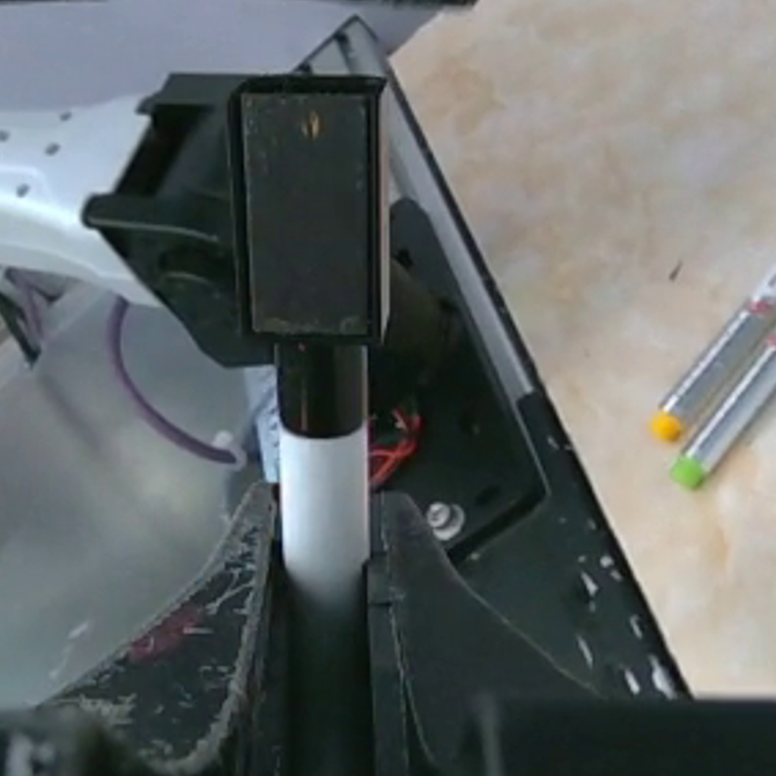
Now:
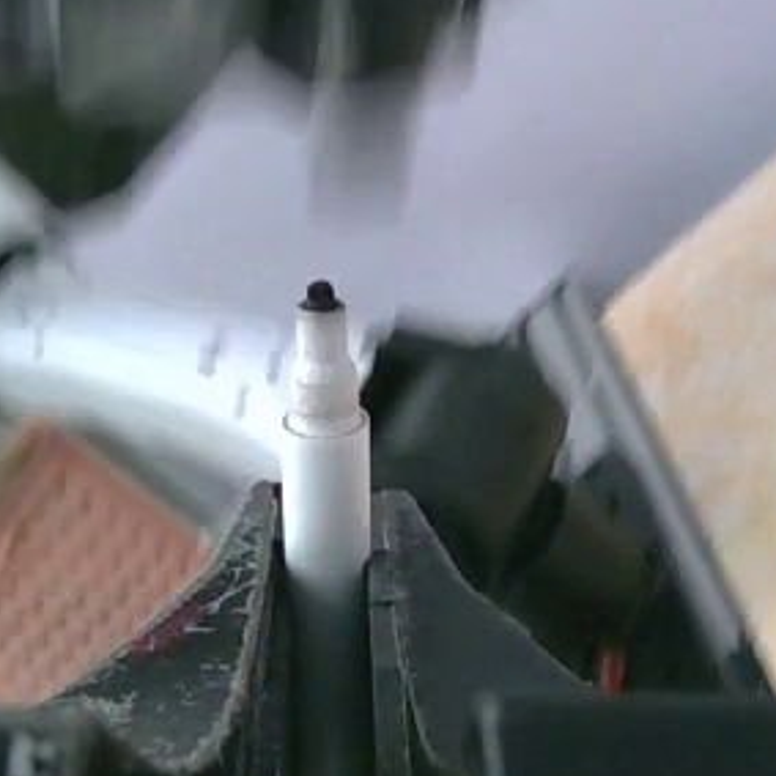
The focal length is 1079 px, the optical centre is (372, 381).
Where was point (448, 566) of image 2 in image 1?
on the gripper
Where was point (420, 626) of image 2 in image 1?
on the gripper
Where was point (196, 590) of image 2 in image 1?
on the gripper
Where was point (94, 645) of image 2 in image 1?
out of view
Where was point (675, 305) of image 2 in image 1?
[468, 48]
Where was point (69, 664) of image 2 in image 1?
out of view
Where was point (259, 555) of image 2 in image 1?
on the gripper
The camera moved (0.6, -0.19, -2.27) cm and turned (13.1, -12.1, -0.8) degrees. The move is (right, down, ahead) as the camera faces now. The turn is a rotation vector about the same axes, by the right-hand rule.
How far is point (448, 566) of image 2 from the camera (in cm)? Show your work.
Same point in image 1: it moves with the camera, so can't triangulate
Depth ≈ 11.4 cm
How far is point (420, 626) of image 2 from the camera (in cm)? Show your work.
Same point in image 1: it moves with the camera, so can't triangulate
Depth ≈ 9.7 cm
